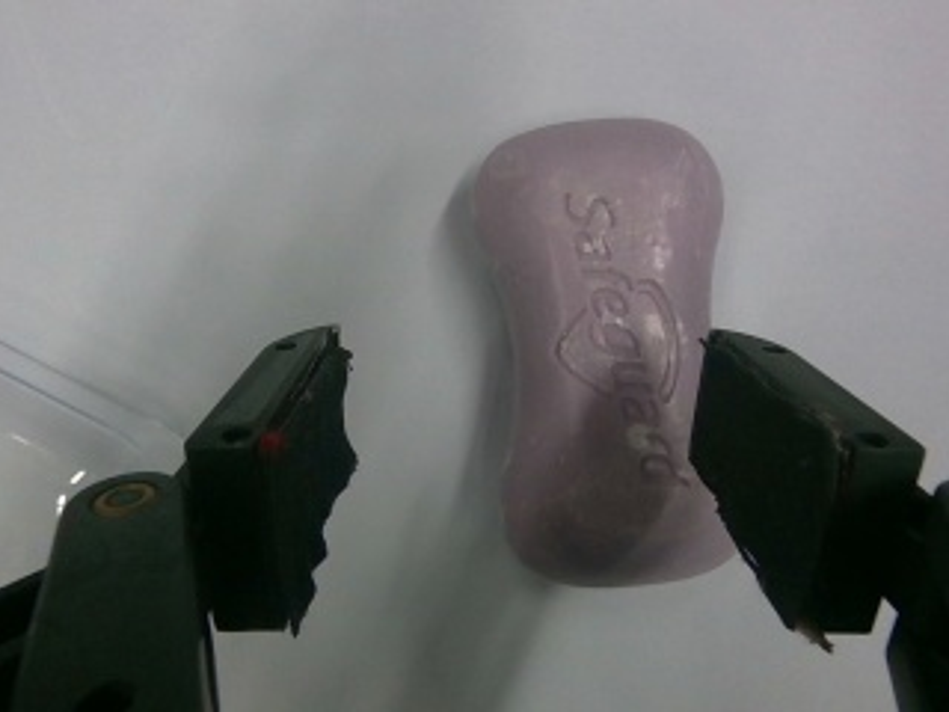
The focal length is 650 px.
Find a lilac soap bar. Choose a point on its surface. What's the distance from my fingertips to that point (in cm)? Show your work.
Where the fingertips would meet: at (517, 399), depth ≈ 11.4 cm
Lilac soap bar: at (594, 197), depth ≈ 12.0 cm
Ahead = object depth − fingertip depth = 12.0 − 11.4 = 0.6 cm
Right of the fingertips ≈ 1.5 cm
Down from the fingertips ≈ -3.7 cm
Distance = √(ahead² + right² + down²) = √(0.6² + 1.5² + (-3.7)²) = 4.0 cm
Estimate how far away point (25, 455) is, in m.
0.152
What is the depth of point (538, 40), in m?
0.154
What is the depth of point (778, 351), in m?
0.091
